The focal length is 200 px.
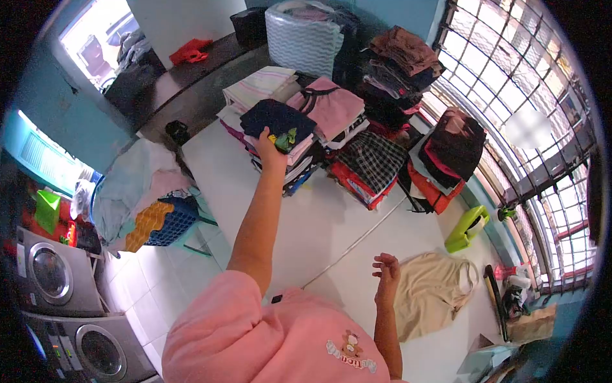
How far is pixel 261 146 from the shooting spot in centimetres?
42.1

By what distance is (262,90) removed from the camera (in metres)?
0.57

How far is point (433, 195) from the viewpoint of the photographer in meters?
0.51

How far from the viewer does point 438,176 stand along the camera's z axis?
47.4 cm

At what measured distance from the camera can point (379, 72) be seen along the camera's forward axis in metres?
0.49

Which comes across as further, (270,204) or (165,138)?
(165,138)

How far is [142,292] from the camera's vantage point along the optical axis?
3.556ft

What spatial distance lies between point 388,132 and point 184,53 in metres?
1.06

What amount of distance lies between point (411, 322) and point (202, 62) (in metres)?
1.38

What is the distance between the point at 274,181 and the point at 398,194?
1.473 ft

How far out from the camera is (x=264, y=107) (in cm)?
46.4

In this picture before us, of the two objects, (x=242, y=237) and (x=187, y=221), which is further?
(x=187, y=221)

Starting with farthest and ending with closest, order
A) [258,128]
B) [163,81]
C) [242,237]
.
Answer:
[163,81] → [258,128] → [242,237]

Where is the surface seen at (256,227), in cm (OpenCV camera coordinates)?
(-9.7, 7.0, 37.7)

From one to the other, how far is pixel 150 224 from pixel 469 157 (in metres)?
1.06

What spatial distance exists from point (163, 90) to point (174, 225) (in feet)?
2.09

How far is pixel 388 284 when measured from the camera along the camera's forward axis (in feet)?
1.27

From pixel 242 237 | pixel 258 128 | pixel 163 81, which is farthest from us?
pixel 163 81

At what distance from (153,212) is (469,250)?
1.15m

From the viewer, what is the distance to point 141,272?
114.6 centimetres

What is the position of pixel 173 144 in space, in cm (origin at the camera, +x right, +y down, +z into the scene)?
(-57.6, -20.8, 70.7)

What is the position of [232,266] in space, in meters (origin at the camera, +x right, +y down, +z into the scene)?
(-0.136, 0.138, 0.329)
